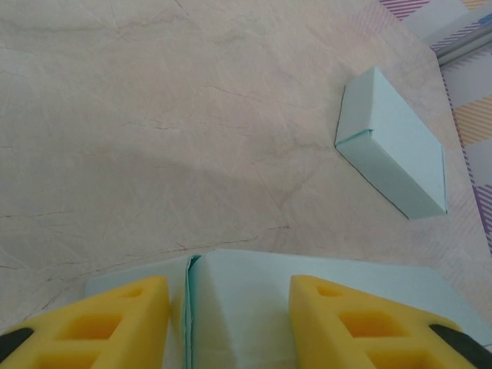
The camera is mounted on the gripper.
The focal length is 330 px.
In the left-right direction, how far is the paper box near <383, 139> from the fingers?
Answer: 6.1 inches to the right.
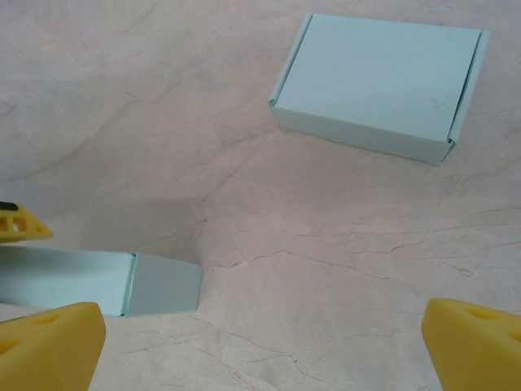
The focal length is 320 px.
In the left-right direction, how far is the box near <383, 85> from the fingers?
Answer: 4.0 inches to the right.
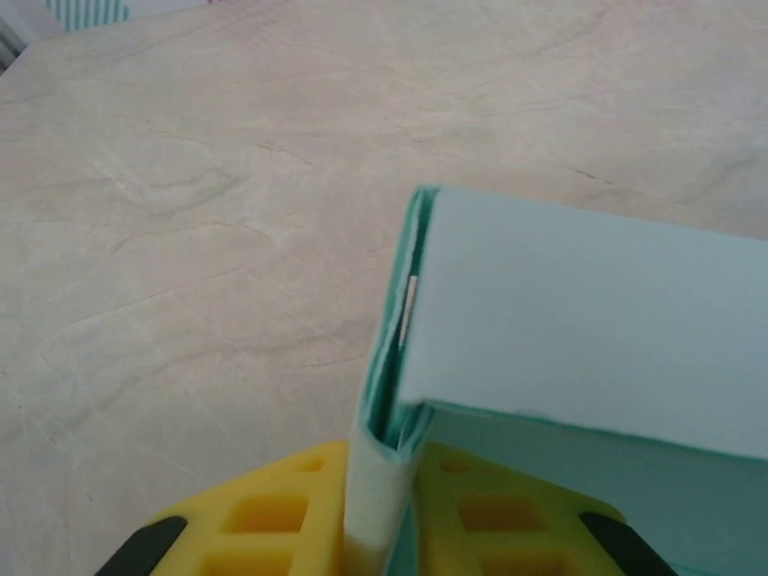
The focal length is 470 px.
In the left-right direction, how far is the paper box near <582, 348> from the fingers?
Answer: 1.1 inches to the right.
